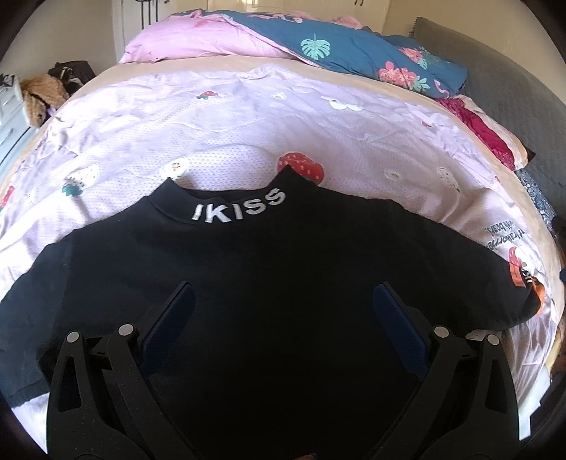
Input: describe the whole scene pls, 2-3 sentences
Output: A bed with a pale lilac printed sheet fills most of the view, and a black top with light lettering at the neck is laid out across it. Pink and blue floral bedding is bunched at the far side, next to a grey headboard on the right. Two dark gripper fingers with blue-tinted inner pads reach in from the bottom.
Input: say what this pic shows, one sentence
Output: A black garment is spread out on a bed with a pale printed sheet, with the black gripper fingers in the foreground.
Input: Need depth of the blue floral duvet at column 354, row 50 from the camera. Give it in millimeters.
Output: 600
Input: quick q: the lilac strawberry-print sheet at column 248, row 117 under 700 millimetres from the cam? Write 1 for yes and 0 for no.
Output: 1
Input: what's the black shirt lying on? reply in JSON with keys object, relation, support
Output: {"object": "black shirt", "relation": "on", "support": "bed"}
